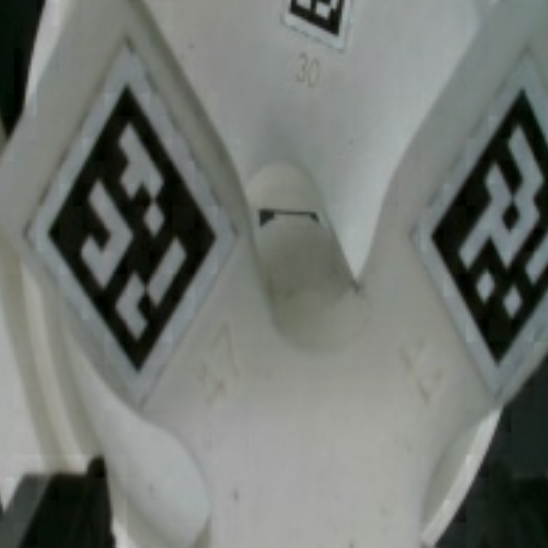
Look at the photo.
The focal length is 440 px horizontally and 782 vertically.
Camera-to-spot at x=413, y=490 range? Reply in plain English. The photo places the spot at x=413, y=490 at a depth of 8.4 centimeters.
Say the depth of the spot at x=117, y=114. Reply in plain English. The distance from the camera to the spot at x=117, y=114 comes out to 6.9 centimeters.
Is the spot at x=331, y=444 or is the spot at x=29, y=399 the farther one from the camera? Reply in plain English. Of the spot at x=331, y=444 and the spot at x=29, y=399, the one sitting further away is the spot at x=29, y=399.
From the camera's point of view, is the spot at x=289, y=7 more than 9 centimeters away? Reply YES or NO. YES
Tell me how far into the scene the spot at x=21, y=201 sits, measured from the camera. Reply in plain English. From the viewpoint of this photo, the spot at x=21, y=201 is 7.1 centimeters away.
